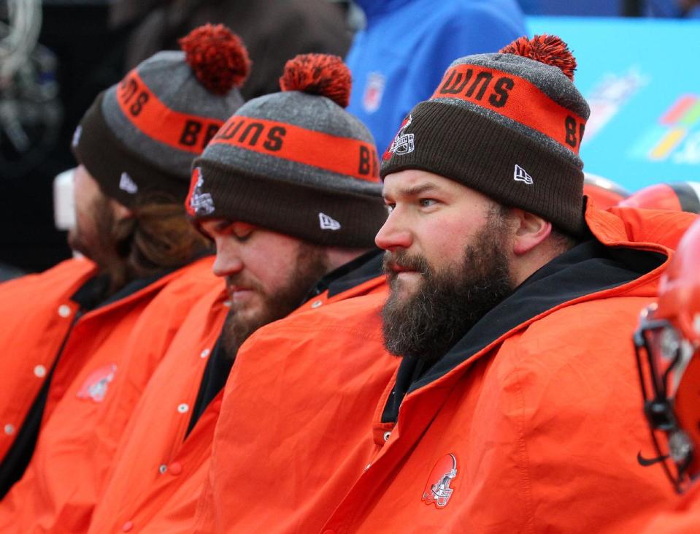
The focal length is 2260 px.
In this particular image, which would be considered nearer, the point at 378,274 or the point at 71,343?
the point at 378,274

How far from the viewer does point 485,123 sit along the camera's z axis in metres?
4.68

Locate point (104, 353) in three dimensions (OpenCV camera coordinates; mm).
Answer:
(-802, 284, 7379)

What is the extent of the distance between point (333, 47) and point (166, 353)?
326 cm

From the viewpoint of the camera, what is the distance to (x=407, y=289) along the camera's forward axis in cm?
468

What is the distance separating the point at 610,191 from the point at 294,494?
2.04 m

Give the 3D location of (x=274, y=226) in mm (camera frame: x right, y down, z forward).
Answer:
(-208, -113, 6246)

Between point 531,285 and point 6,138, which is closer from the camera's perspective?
point 531,285

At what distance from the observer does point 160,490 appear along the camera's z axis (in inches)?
230

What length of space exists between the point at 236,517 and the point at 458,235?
0.84 m

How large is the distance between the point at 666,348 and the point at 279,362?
2.47 metres

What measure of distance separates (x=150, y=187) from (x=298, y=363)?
2.62 m

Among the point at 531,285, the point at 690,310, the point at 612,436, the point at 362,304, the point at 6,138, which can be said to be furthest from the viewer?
the point at 6,138

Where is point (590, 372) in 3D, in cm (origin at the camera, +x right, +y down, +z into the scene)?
(39, 17, 367)

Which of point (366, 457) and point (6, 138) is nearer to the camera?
point (366, 457)

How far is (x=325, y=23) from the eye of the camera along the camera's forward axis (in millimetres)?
9820

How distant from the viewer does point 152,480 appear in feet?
19.3

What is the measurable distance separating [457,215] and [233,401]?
32.8 inches

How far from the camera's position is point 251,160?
6238 mm

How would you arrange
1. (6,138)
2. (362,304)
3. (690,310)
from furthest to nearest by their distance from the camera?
(6,138), (362,304), (690,310)

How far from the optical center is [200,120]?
7.63m

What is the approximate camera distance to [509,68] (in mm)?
4730

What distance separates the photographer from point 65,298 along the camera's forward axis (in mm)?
7863
